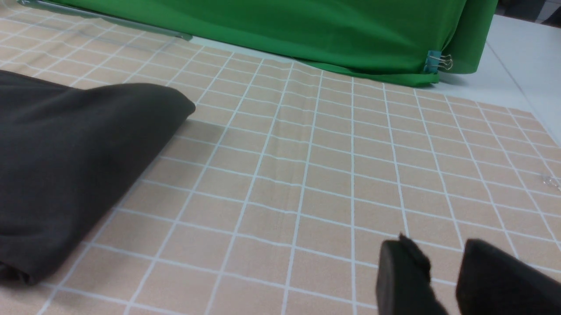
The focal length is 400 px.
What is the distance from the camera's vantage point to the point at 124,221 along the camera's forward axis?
31.4cm

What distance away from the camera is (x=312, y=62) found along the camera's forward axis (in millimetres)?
640

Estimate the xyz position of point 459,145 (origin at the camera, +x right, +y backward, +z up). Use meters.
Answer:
(0.210, -0.488, 0.024)

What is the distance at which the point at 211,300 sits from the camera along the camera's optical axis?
269 mm

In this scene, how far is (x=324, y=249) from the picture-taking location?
322 millimetres

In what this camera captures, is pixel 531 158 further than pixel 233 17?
No

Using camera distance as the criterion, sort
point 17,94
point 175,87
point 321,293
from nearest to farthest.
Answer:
point 321,293 → point 17,94 → point 175,87

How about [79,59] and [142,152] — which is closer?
[142,152]

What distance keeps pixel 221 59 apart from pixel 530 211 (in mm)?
444

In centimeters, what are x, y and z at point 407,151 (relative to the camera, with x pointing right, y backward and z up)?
(13.6, -45.7, 1.6)

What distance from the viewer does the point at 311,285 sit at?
29.1cm

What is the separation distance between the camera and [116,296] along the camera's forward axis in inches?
10.28

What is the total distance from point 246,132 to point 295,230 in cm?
15.1

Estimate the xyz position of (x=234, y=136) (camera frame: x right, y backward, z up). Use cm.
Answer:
(-5.9, -43.2, 3.1)

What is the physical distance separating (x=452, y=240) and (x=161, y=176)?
0.266 meters

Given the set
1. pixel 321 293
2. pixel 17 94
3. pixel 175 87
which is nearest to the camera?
pixel 321 293

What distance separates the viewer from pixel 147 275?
0.910ft

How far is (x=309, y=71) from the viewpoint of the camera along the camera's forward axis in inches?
24.00

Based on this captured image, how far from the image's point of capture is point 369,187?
395 mm

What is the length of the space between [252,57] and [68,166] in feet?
1.227

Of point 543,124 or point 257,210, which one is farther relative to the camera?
point 543,124

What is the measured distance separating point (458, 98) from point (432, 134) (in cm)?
14.0

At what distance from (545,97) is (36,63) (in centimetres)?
76.0
